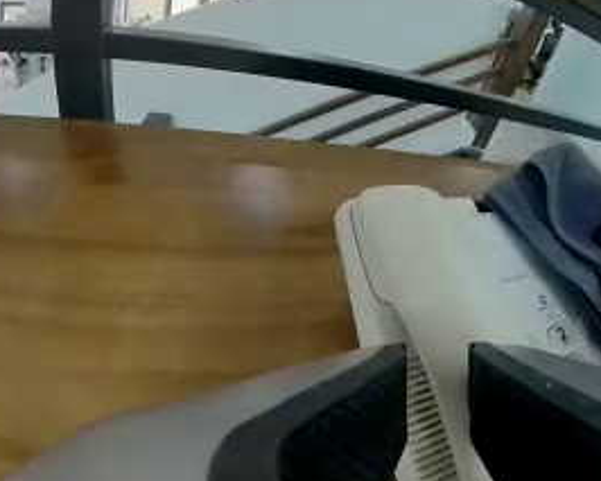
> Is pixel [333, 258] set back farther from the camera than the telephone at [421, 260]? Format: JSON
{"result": true}
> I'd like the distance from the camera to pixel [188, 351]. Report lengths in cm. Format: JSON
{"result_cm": 20.9}
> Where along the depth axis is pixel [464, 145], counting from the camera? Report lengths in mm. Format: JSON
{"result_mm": 2118}
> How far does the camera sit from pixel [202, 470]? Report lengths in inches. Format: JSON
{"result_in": 2.6}
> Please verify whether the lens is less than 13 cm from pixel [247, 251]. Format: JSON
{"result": false}
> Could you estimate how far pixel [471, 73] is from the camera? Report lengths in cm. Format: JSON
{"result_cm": 180.2}
